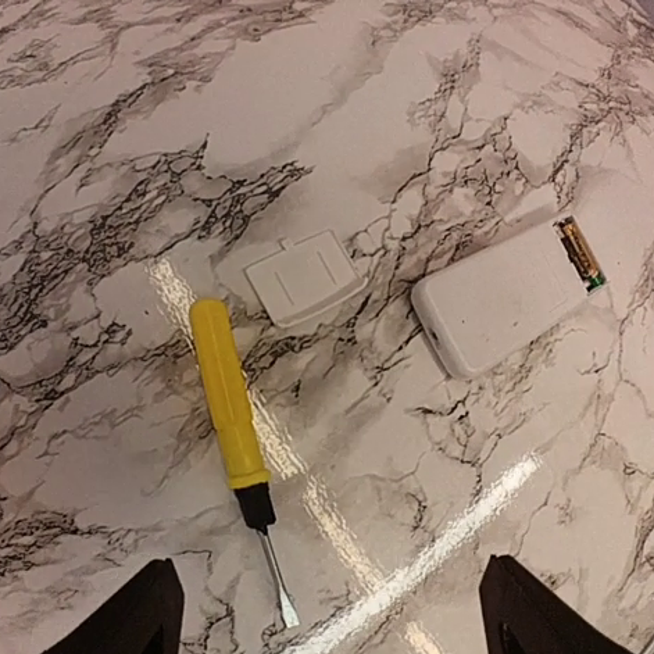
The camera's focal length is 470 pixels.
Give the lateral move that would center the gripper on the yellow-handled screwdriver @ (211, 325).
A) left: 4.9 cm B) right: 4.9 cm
A)

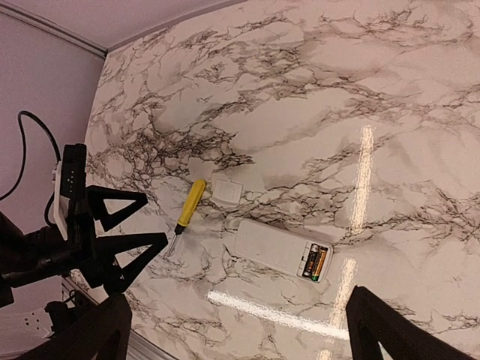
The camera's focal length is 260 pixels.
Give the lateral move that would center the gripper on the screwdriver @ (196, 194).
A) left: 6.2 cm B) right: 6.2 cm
A)

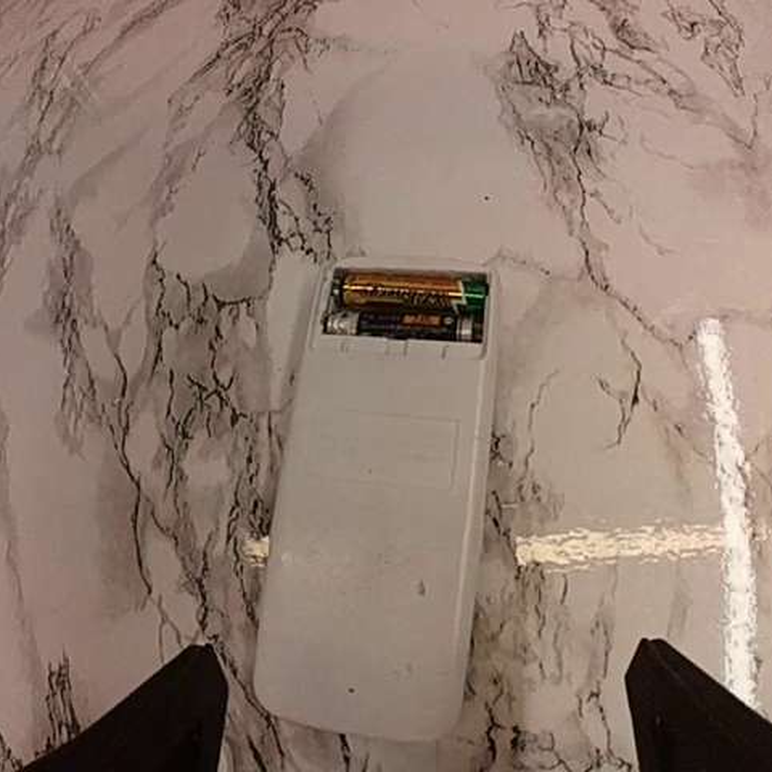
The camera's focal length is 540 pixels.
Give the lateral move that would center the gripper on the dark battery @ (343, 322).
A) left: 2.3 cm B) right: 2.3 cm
A)

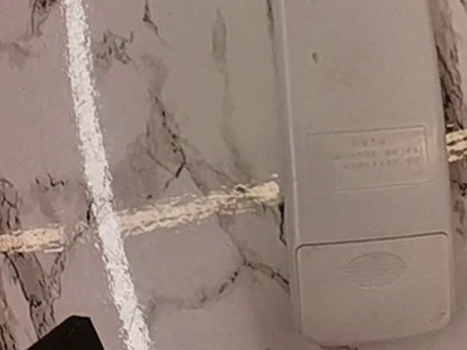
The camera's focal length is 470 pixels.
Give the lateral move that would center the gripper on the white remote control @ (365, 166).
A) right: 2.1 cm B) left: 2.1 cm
A)

